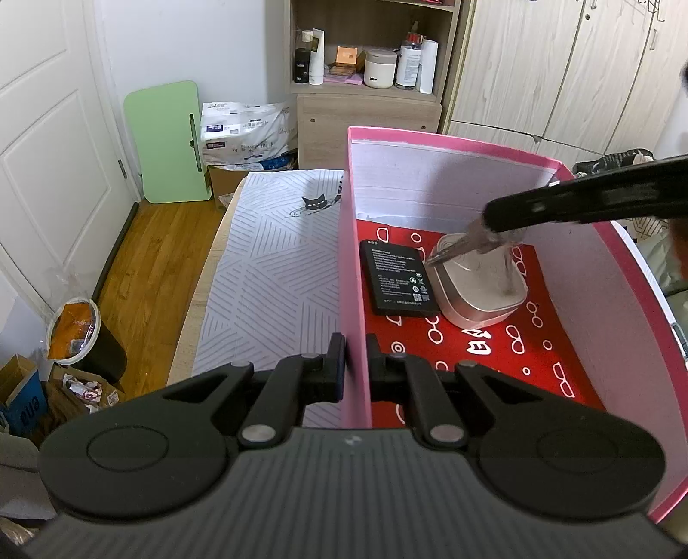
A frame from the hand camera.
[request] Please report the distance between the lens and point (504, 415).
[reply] 61mm.
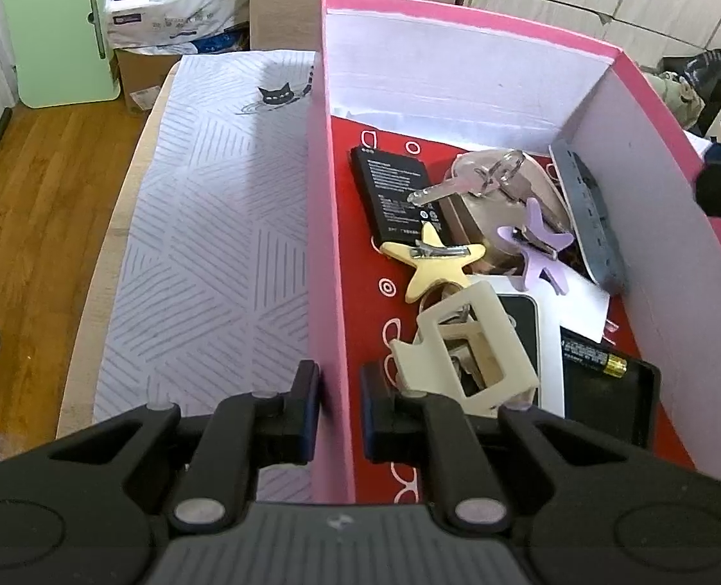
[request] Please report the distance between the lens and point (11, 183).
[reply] 1082mm.
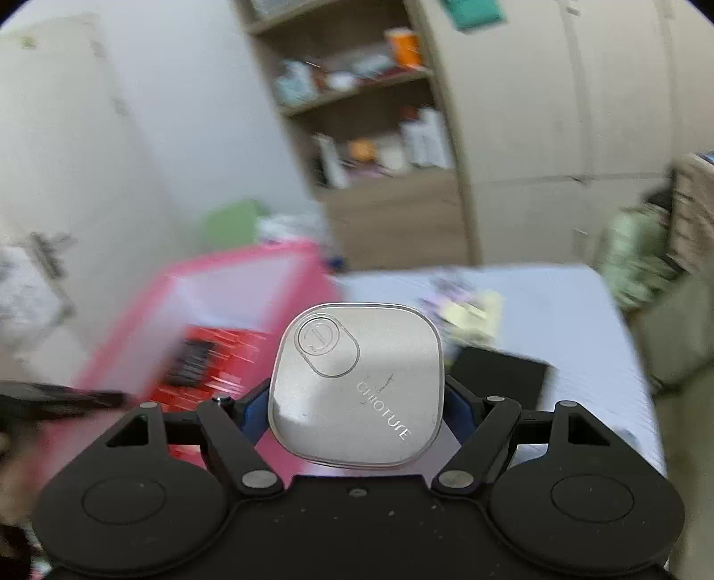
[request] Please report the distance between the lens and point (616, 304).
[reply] 768mm.
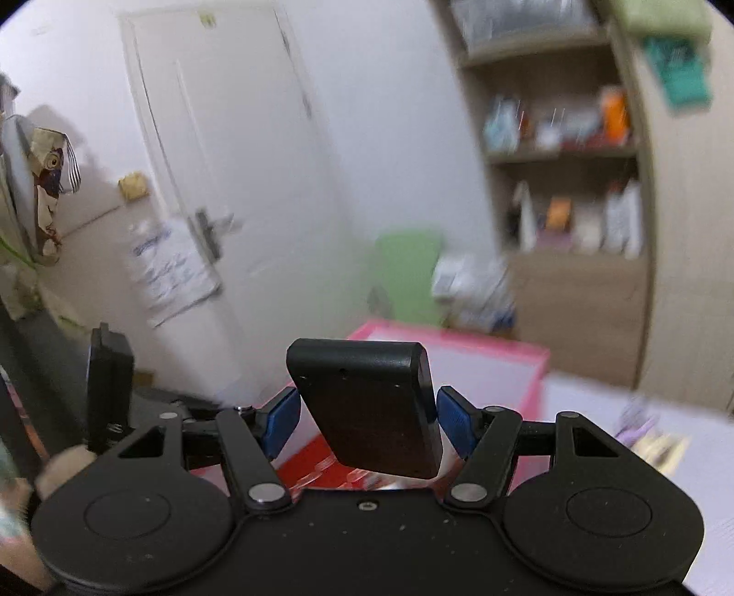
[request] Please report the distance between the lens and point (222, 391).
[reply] 1260mm.
